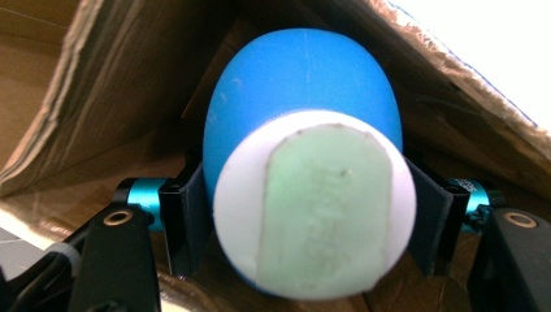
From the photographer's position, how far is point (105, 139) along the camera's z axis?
11.0 centimetres

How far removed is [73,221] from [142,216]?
0.058 ft

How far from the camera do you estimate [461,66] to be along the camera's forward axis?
0.067 metres

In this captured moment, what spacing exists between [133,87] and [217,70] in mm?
121

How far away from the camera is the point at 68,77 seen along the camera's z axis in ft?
0.220

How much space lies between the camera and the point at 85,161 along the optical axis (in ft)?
0.339

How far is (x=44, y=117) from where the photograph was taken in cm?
6.9

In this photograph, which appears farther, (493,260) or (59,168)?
(59,168)

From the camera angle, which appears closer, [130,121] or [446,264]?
[446,264]

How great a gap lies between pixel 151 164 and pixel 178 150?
0.035m

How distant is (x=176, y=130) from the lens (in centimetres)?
19.2

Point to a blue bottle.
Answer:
(302,98)

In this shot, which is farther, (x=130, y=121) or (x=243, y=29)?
(x=243, y=29)

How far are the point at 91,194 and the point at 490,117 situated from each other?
0.114 metres

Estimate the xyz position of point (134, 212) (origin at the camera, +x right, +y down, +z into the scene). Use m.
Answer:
(-0.035, 0.014, 0.070)

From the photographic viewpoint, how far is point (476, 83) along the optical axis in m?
0.068

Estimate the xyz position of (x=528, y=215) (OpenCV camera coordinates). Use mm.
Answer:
(63, 15, 69)

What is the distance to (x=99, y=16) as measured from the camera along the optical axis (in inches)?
2.54
